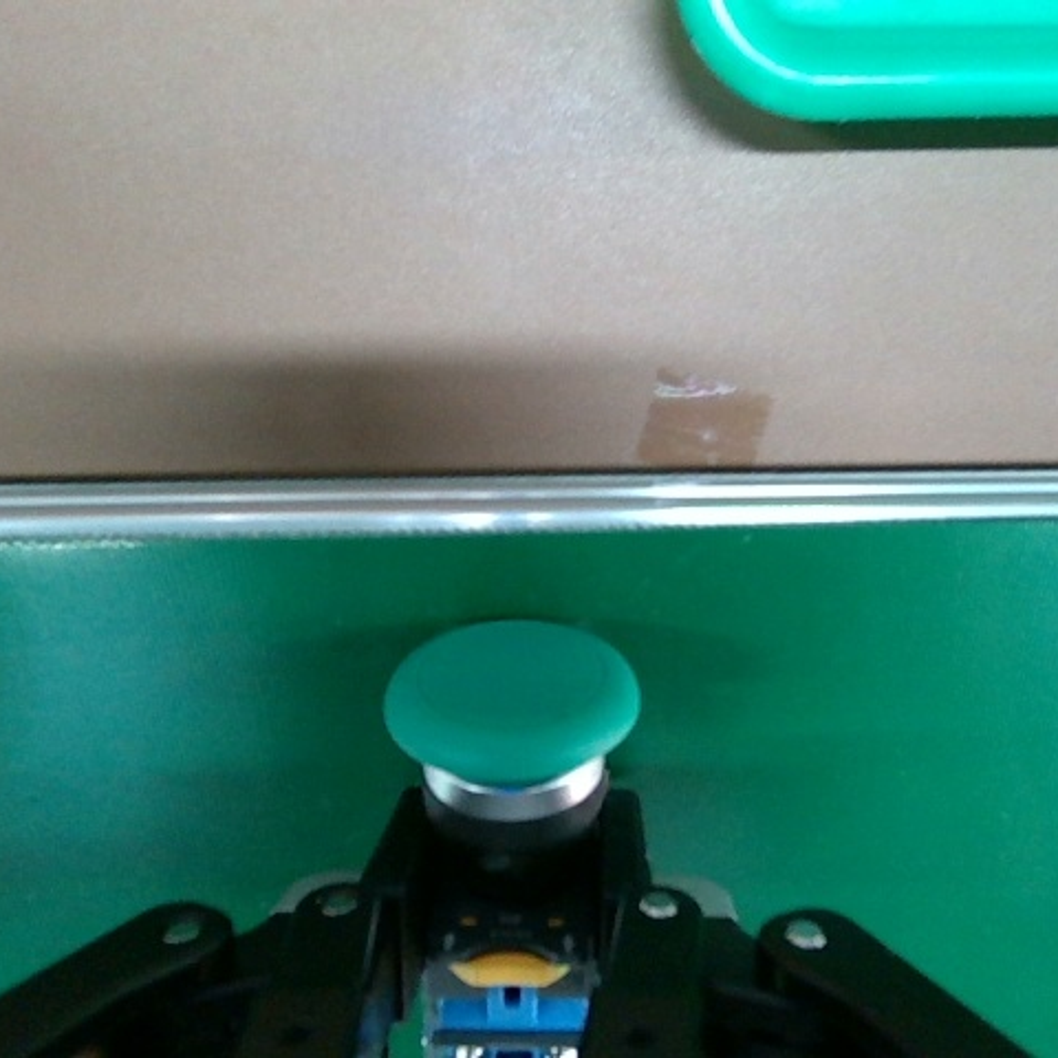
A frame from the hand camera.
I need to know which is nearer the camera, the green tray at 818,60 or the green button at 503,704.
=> the green button
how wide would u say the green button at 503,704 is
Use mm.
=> roughly 39 mm
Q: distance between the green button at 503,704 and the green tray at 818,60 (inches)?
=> roughly 5.5 in
